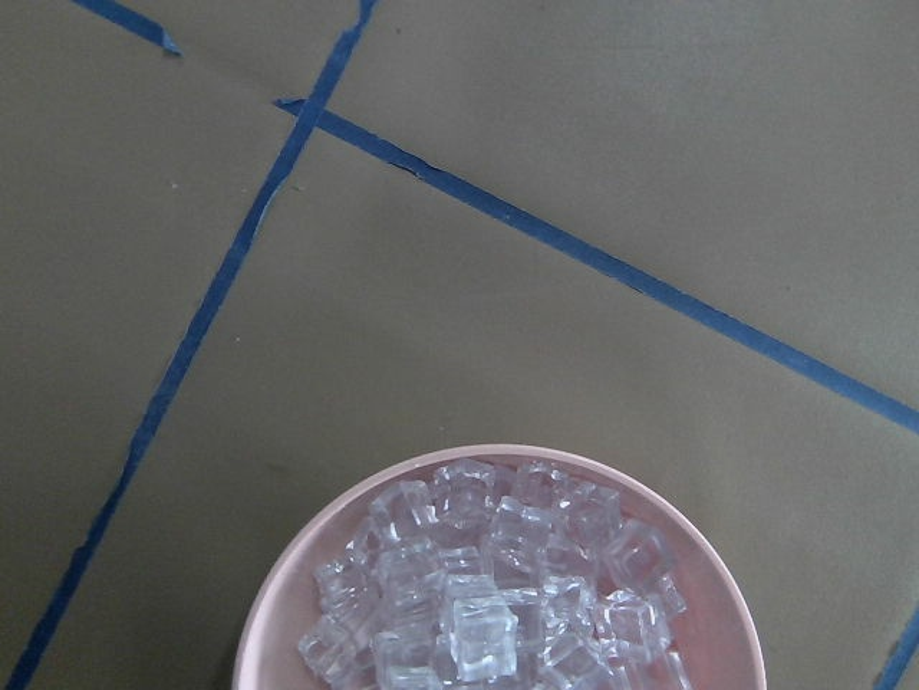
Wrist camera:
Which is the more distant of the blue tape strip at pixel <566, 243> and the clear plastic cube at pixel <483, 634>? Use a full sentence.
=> Of the pair the blue tape strip at pixel <566, 243> and the clear plastic cube at pixel <483, 634>, the one farther out is the blue tape strip.
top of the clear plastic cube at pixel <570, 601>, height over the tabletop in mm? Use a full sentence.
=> The top of the clear plastic cube at pixel <570, 601> is 61 millimetres above the tabletop.
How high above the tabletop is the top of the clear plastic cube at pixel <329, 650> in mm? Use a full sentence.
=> Measured up from the tabletop, the highest point of the clear plastic cube at pixel <329, 650> is at 51 millimetres.
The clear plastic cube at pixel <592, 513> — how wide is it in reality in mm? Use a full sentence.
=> The true width of the clear plastic cube at pixel <592, 513> is 25 millimetres.
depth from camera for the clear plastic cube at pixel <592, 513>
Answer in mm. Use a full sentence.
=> The depth of the clear plastic cube at pixel <592, 513> is 290 millimetres.
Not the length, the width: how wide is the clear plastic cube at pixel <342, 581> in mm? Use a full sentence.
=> Measured across, the clear plastic cube at pixel <342, 581> comes to 23 millimetres.
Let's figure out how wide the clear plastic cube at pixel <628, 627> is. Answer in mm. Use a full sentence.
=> In reality, the clear plastic cube at pixel <628, 627> is 29 millimetres wide.
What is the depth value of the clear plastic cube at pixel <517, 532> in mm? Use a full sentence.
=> From where the picture was taken, the clear plastic cube at pixel <517, 532> is about 293 millimetres away.
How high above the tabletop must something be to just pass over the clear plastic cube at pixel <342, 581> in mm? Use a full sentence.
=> The top of the clear plastic cube at pixel <342, 581> is 51 millimetres above the tabletop.
